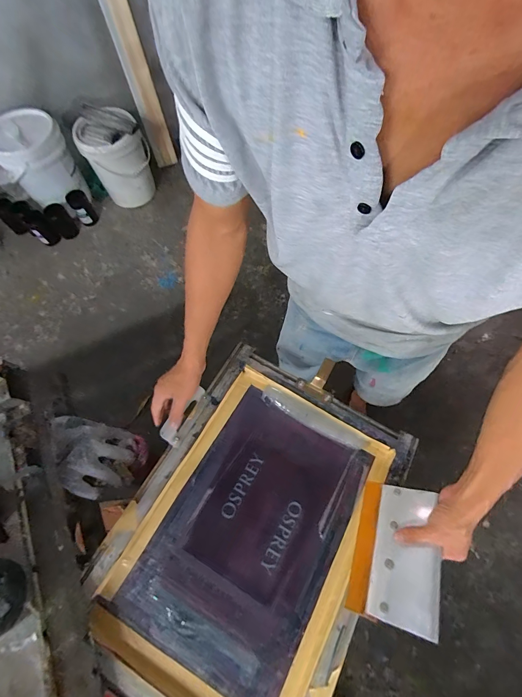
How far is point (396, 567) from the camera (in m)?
0.509
